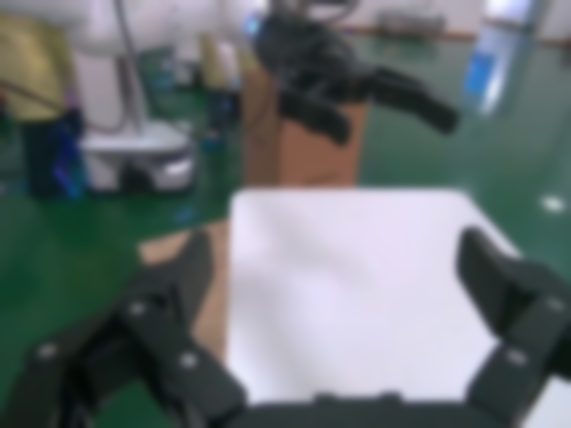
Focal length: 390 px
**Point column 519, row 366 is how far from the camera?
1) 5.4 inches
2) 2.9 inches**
2) 2.9 inches

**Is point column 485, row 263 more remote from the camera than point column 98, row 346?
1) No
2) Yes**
2) Yes

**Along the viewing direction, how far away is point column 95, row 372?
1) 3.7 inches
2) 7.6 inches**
1) 3.7 inches

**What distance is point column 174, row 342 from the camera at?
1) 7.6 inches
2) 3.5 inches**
2) 3.5 inches

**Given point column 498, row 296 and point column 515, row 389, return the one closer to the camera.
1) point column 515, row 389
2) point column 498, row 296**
1) point column 515, row 389

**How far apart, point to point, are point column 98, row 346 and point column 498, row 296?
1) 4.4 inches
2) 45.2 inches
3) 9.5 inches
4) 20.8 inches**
1) 4.4 inches

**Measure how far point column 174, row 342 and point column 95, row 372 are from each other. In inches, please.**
0.9 inches

